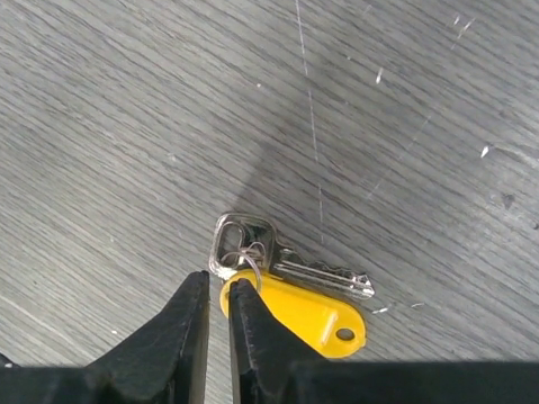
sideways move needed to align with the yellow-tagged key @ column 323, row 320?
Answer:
It comes to 3 centimeters to the right.
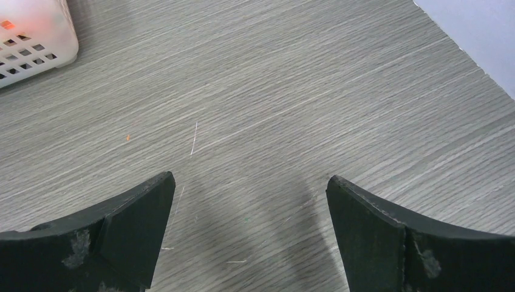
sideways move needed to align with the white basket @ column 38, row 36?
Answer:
It comes to 16 centimeters to the left.
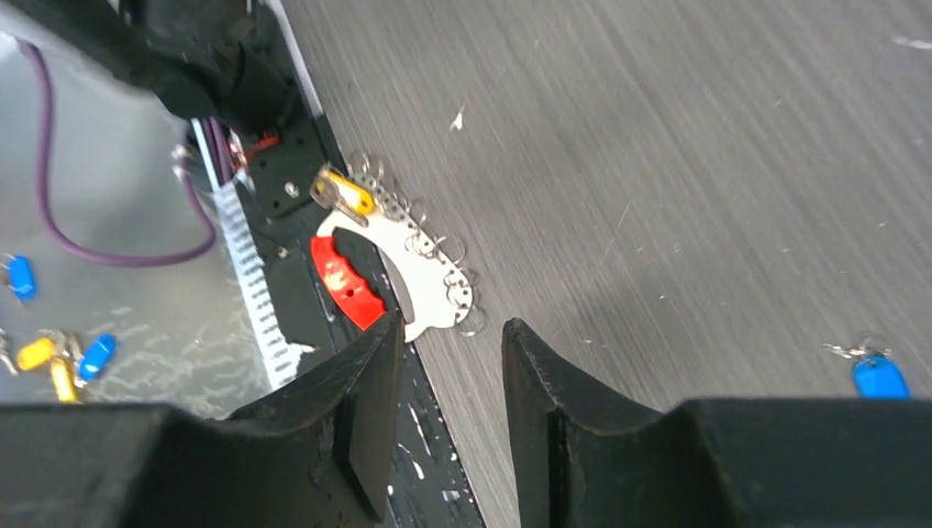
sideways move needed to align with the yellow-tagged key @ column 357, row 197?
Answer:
It comes to 8 centimeters to the left.
